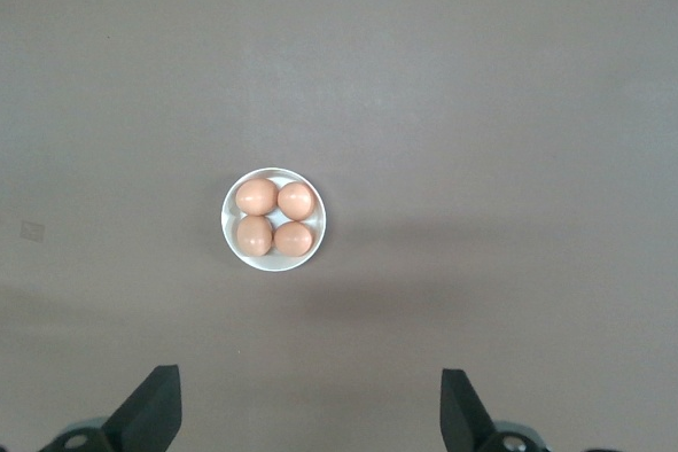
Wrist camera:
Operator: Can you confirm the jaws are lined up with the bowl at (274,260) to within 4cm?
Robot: nope
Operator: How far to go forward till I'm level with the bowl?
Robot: 35.5cm
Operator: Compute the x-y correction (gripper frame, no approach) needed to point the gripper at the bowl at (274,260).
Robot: left 6.8cm; down 3.2cm
